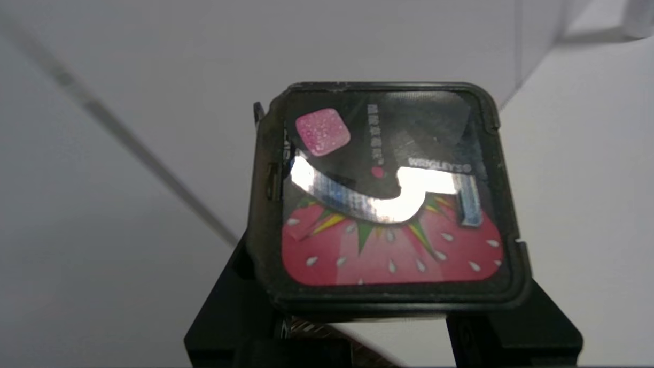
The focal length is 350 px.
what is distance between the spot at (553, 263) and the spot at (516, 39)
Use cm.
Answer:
32.0
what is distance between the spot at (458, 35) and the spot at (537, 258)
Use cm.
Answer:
28.6
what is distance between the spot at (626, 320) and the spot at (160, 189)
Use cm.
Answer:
42.1
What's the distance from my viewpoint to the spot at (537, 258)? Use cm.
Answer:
32.5
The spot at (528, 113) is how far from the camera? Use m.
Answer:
0.441
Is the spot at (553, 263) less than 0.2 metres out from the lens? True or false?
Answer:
False.
